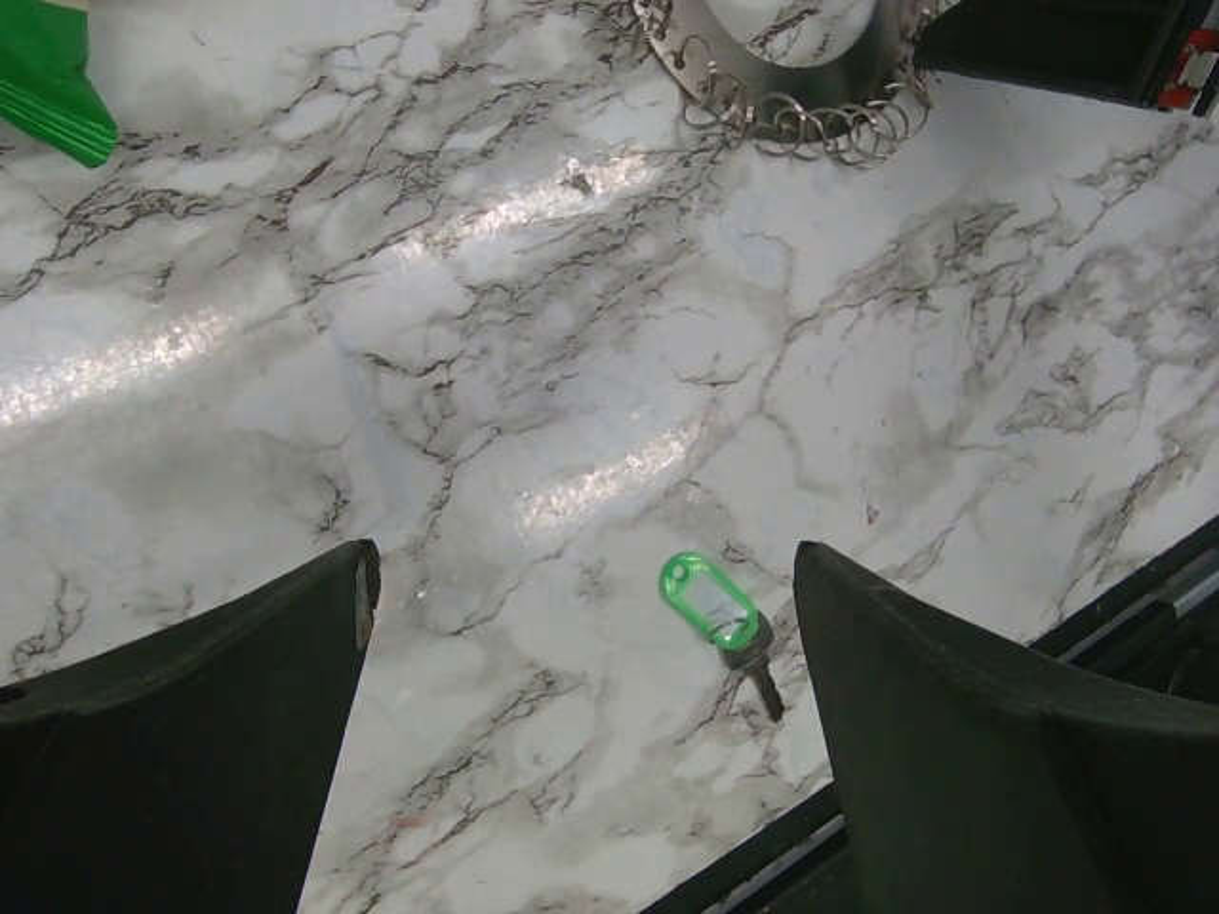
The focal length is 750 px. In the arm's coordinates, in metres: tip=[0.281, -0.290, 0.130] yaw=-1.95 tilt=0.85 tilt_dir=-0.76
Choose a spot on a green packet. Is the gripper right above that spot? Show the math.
Green packet: at (48, 96)
Spot straight below the gripper: (463, 490)
Gap right in the picture ≈ -0.105 m
Gap up in the picture ≈ 0.107 m
Picture right, in the arm's axes = (cos(yaw), sin(yaw)) = (cos(-1.95), sin(-1.95)) = (-0.370, -0.929)
Picture up, in the arm's axes = (-sin(yaw), cos(yaw)) = (0.929, -0.370)
Move = gap right × picture right + gap up × picture up = -0.105 × (-0.370, -0.929) + 0.107 × (0.929, -0.370) = (0.138, 0.058) m
Target = tip + move = (0.281, -0.290) + (0.138, 0.058) = (0.419, -0.232) m
Distance to move = √(0.138² + 0.058²) = 0.150 m
Lined up (within 0.02 m)? 0.150 ≥ 0.02, so no
